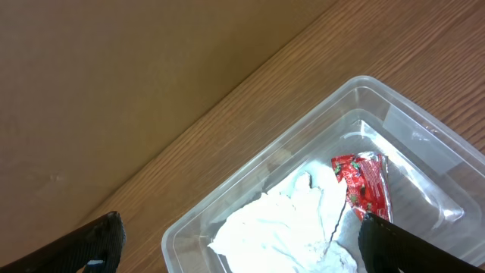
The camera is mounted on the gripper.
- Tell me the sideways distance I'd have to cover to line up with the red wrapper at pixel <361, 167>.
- 151 mm right
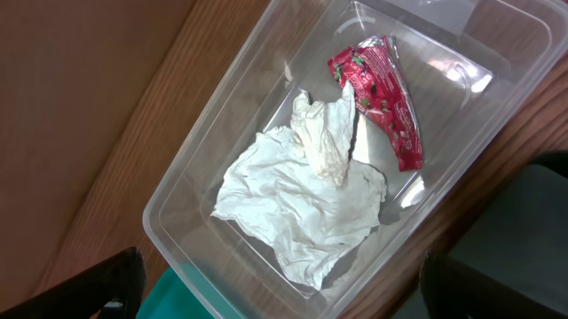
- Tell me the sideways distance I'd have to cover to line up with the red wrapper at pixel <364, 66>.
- 80 mm right
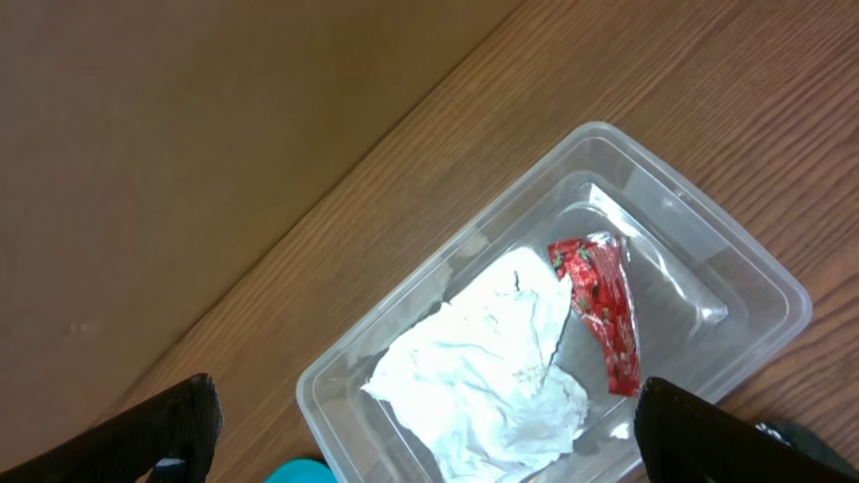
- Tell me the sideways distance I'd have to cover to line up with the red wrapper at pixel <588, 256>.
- 136 mm right
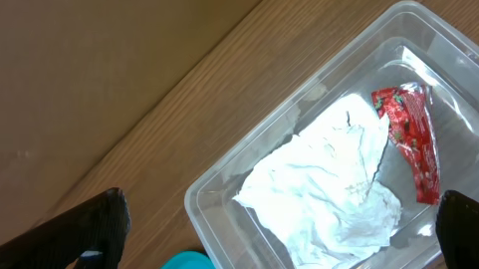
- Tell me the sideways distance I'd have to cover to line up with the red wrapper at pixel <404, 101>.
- 139 mm right
